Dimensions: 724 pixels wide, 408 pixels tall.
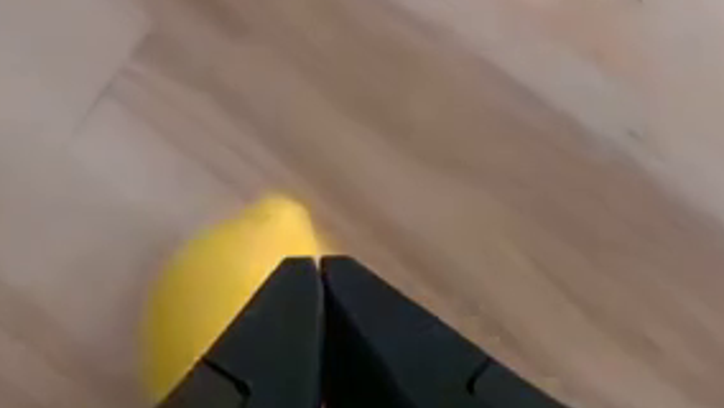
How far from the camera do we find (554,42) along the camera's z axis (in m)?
0.20

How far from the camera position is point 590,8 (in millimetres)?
201

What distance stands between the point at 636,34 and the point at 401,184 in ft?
0.21

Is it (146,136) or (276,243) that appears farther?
(146,136)

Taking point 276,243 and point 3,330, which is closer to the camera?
point 276,243

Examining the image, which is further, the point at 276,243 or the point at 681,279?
the point at 681,279

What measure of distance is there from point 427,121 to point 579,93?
0.04 metres

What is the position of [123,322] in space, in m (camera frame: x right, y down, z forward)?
(-0.058, 0.029, 0.196)

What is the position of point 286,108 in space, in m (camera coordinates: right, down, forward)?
(-0.018, -0.023, 0.197)

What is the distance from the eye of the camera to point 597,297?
20.4 cm

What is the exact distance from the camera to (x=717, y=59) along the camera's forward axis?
0.20 m

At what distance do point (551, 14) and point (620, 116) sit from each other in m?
0.03

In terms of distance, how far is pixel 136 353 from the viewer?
0.20 meters

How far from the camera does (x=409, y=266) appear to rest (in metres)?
0.20

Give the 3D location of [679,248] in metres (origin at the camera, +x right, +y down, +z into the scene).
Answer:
(0.073, 0.010, 0.205)

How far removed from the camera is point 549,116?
0.20m

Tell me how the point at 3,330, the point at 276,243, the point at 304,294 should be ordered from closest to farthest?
the point at 304,294 → the point at 276,243 → the point at 3,330

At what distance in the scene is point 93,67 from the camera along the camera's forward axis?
19.3 cm

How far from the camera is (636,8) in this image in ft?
0.66

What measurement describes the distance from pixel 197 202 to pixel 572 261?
89mm

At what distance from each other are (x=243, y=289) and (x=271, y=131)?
0.05m

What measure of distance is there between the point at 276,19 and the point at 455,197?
2.36 inches

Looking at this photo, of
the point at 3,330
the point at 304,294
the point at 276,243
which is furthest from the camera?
the point at 3,330
